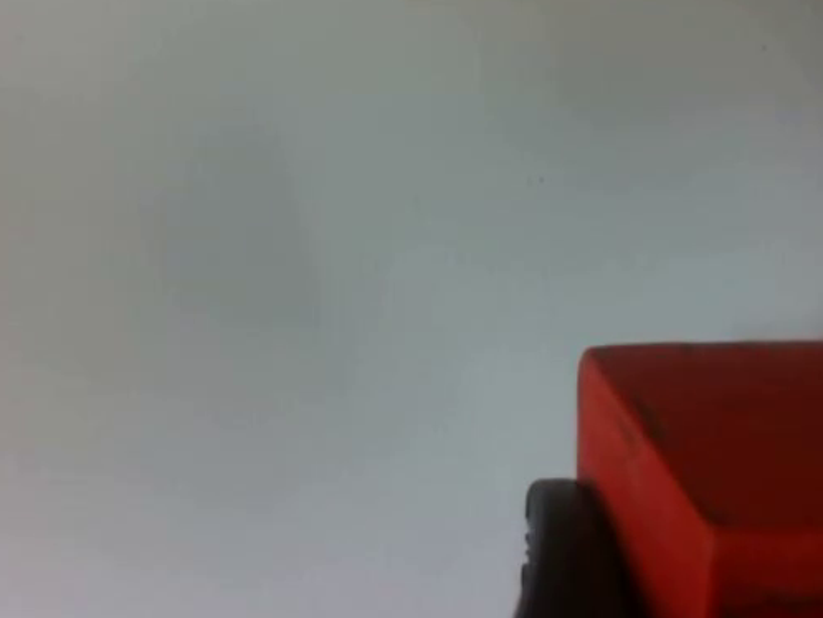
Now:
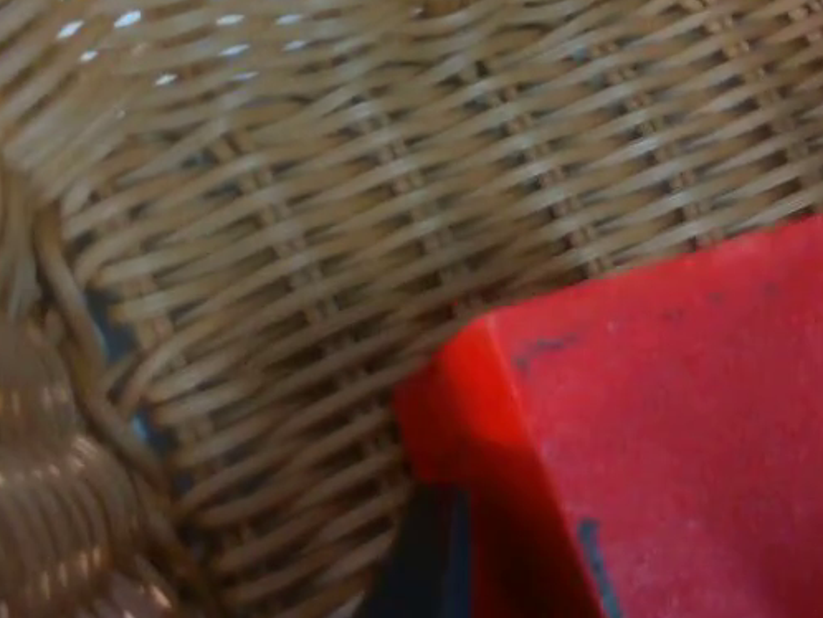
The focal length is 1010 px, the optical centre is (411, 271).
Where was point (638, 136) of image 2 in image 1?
out of view
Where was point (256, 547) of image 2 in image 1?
out of view
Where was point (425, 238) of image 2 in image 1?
out of view
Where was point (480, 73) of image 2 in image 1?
out of view
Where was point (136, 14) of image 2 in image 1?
out of view
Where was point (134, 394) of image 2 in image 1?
out of view
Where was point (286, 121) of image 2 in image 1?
out of view
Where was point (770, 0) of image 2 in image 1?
out of view
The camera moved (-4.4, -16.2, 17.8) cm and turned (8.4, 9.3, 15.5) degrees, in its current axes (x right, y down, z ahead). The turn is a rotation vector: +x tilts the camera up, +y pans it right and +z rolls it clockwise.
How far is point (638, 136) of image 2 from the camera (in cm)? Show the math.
In image 1: out of view, so can't triangulate
Estimated depth ≈ 18.1 cm
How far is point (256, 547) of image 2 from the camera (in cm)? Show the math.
In image 1: out of view, so can't triangulate
Estimated depth ≈ 14.3 cm
